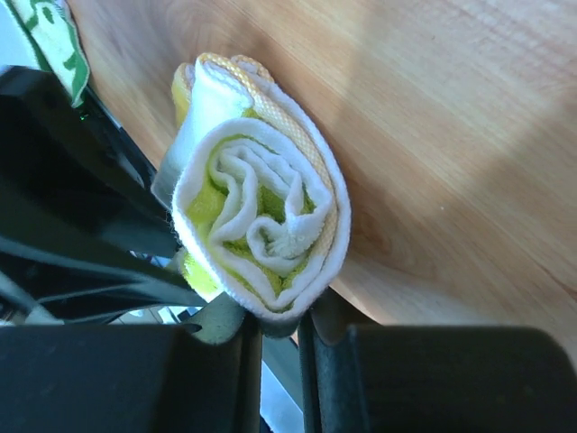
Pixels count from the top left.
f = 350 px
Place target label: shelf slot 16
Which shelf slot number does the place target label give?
Slot 16
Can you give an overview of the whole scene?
A rolled cloth in white and yellow-green, with a pale orange edge, sits at the tips of a dark gripper over a wood-grain surface. Other dark mechanical parts are on the left, and a piece of green and white fabric is in the upper left corner. Light and soft shadows fall across the wood.
how far away is the spot at pixel 433,85 from the camera in this shot
About 70 mm
Would you say the spot at pixel 500,253 or the loose roll at 261,216 is farther from the camera?
The loose roll at 261,216
From the camera's viewpoint, is the spot at pixel 40,52 closer in than the spot at pixel 297,292?
No
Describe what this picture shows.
A dark gripper is at a rolled-up white and yellow-green cloth on a wooden surface.
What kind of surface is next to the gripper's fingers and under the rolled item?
A light brown wooden surface
